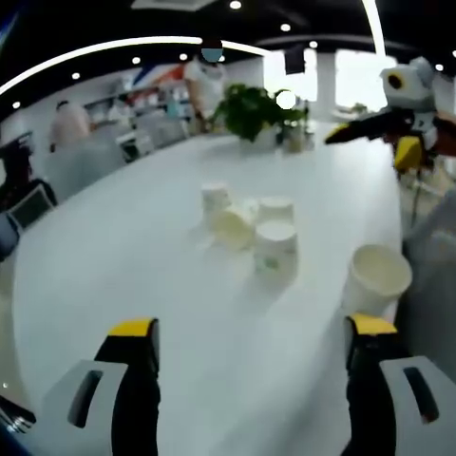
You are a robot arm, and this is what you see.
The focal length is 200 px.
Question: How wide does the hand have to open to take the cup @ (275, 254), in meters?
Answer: Somewhere near 0.06 m.

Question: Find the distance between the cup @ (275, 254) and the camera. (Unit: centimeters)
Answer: 25 cm from the camera.

